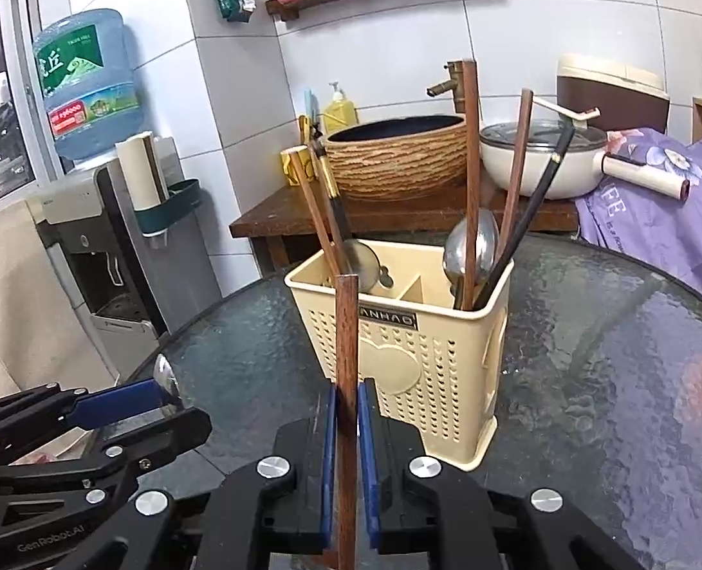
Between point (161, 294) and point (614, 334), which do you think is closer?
point (614, 334)

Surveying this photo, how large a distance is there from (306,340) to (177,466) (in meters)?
0.22

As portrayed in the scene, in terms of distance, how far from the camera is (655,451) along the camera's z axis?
23.4cm

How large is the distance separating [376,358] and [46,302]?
1105 millimetres

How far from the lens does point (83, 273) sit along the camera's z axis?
0.96 metres

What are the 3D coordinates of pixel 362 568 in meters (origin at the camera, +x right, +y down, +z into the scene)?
(0.009, 0.196, 0.223)

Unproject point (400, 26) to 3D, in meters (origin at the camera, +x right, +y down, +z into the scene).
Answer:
(0.148, -0.755, 0.974)

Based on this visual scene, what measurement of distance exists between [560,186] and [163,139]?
3.157 ft

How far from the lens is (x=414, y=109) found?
3.610 feet

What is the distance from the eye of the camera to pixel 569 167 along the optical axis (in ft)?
2.08

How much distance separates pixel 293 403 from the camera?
0.39 meters

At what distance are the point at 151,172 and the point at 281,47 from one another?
0.66 m

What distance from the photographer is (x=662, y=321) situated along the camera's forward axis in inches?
14.13

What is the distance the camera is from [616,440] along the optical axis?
0.849 ft

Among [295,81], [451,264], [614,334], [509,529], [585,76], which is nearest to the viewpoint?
[509,529]

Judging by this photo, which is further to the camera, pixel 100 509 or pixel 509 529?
pixel 100 509

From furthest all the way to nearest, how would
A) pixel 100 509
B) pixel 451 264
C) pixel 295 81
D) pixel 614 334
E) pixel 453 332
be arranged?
1. pixel 295 81
2. pixel 614 334
3. pixel 451 264
4. pixel 453 332
5. pixel 100 509

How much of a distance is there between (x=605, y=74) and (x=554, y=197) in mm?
362

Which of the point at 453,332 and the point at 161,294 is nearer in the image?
the point at 453,332

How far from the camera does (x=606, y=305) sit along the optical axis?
0.41 m

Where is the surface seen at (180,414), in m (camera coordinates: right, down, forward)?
(-0.073, 0.056, 0.152)

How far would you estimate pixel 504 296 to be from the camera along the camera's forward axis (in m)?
0.23

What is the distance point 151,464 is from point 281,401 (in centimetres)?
26.7
